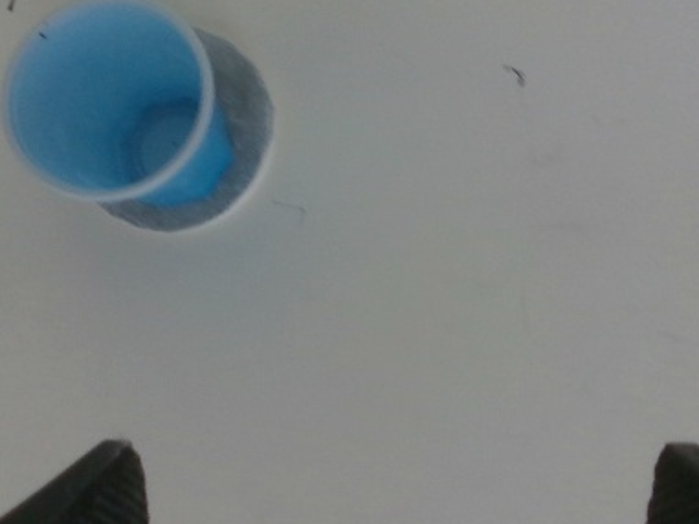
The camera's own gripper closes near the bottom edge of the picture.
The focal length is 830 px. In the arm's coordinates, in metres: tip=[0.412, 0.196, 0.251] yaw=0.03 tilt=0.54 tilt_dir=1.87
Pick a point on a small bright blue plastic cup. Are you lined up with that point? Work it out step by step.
Small bright blue plastic cup: at (114, 112)
Going straight down, the gripper lands at: (459, 447)
Offset right in the image ≈ -0.134 m
Offset up in the image ≈ 0.133 m
Image right, in the arm's axes = (cos(yaw), sin(yaw)) = (cos(0.03), sin(0.03)) = (1.000, 0.030)
Image up, in the arm's axes = (-sin(yaw), cos(yaw)) = (-0.030, 1.000)
Move = offset right · image right + offset up · image up = -0.134 · (1.000, 0.030) + 0.133 · (-0.030, 1.000) = (-0.138, 0.129) m
Target = tip + move = (0.412, 0.196) + (-0.138, 0.129) = (0.274, 0.325) m
Distance to move = √((-0.138)² + 0.129²) = 0.189 m
Lined up (within 0.02 m)? 0.189 ≥ 0.02, so no
